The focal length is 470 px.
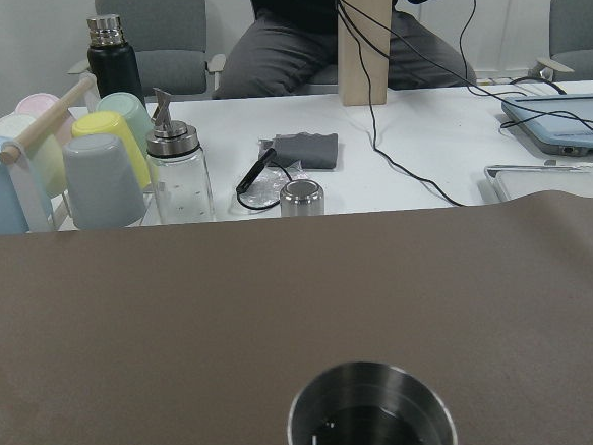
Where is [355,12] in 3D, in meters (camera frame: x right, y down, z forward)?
(0.115, -0.409, 0.915)

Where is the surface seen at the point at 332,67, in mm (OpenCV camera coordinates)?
(98, -425, 1290)

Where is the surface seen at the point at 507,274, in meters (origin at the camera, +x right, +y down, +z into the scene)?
(0.164, 0.040, 0.364)

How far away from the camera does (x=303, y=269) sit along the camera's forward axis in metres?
0.381

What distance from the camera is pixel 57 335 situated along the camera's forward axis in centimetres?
33.1

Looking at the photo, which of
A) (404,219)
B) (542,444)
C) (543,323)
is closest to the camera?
(542,444)

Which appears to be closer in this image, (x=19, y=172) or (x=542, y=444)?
(x=542, y=444)

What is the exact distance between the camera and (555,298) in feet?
1.112

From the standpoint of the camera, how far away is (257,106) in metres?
1.025

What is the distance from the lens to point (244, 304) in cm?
34.9

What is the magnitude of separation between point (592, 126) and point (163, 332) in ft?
2.584

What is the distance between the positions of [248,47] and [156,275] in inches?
36.09

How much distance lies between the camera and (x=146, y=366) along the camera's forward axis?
305 mm

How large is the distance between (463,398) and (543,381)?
52mm

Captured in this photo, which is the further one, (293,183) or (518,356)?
(293,183)

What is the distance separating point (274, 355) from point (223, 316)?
0.176ft

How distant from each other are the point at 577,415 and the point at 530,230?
7.40 inches

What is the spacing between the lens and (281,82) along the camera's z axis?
115.5 centimetres

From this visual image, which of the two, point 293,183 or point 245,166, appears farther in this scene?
point 245,166

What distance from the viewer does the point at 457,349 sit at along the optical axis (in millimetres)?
304

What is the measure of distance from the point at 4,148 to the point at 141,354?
0.812 feet

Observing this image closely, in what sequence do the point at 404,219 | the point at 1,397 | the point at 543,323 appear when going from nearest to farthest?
1. the point at 1,397
2. the point at 543,323
3. the point at 404,219

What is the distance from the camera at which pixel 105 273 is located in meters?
0.388
